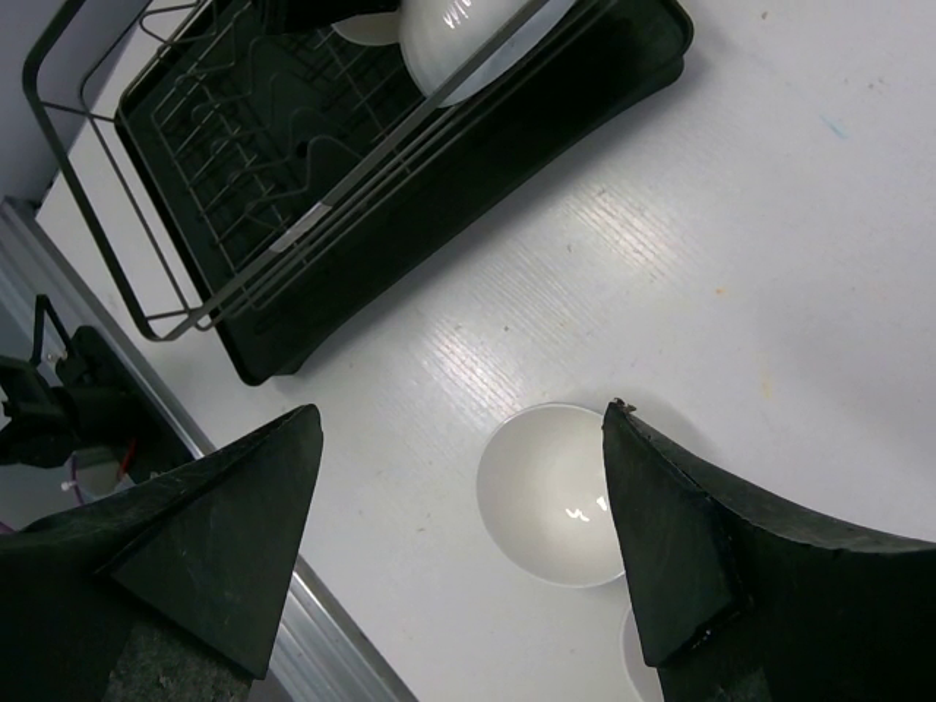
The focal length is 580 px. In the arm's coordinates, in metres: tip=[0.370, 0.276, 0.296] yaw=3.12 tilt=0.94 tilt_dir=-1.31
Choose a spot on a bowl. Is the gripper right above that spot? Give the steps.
Bowl: pixel (544, 508)
Spot straight below the gripper: (618, 377)
Offset right in the image ≈ -0.054 m
Offset up in the image ≈ -0.097 m
Image right, in the arm's axes = (cos(yaw), sin(yaw)) = (cos(3.12), sin(3.12)) = (-1.000, 0.022)
Image up, in the arm's axes = (-sin(yaw), cos(yaw)) = (-0.022, -1.000)
Move = offset right × image right + offset up × image up = -0.054 × (-1.000, 0.022) + (-0.097) × (-0.022, -1.000) = (0.056, 0.096) m
Goal = tip + move = (0.370, 0.276) + (0.056, 0.096) = (0.426, 0.372) m
Distance to move = √(0.056² + 0.096²) = 0.111 m
Lined up (within 0.02 m)? 0.111 ≥ 0.02, so no
